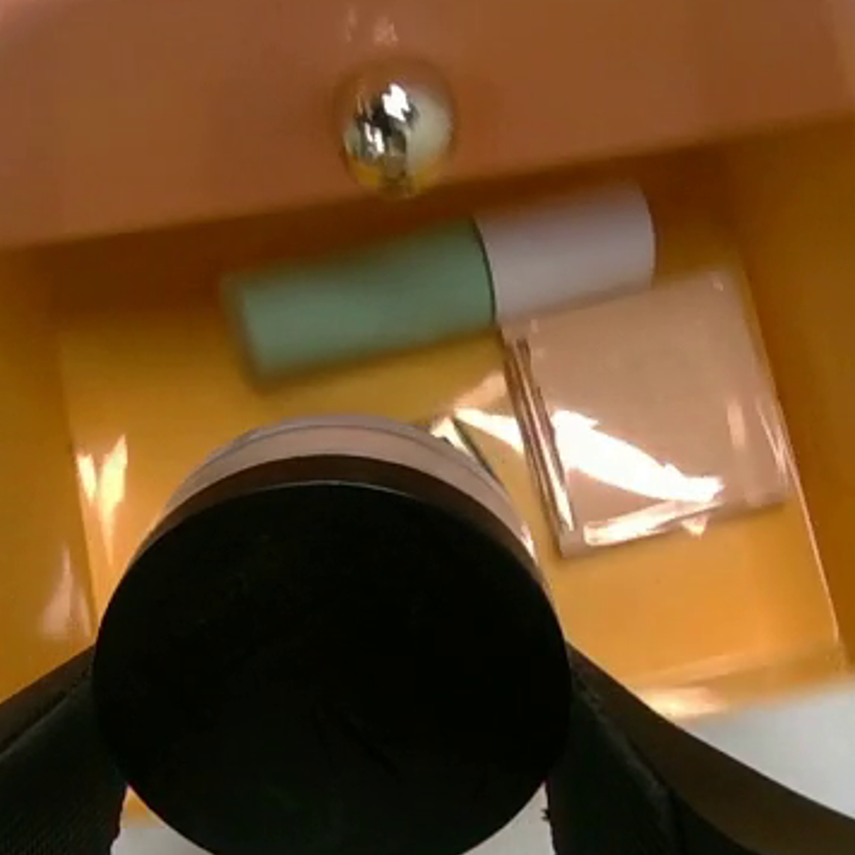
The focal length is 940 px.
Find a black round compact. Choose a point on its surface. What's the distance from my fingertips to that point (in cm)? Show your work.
Where the fingertips would meet: at (337, 659), depth ~ 14.9 cm
Black round compact: at (332, 661), depth ~ 12.2 cm
Forward = object depth - fingertip depth = 12.2 - 14.9 = -2.7 cm
Right of the fingertips ~ 0.0 cm
Down from the fingertips ~ -0.3 cm
Distance = sqrt(forward**2 + right**2 + down**2) = sqrt((-2.7)**2 + 0.0**2 + (-0.3)**2) = 2.7 cm
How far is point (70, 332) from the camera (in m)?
0.28
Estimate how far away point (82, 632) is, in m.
0.25
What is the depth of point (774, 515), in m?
0.26
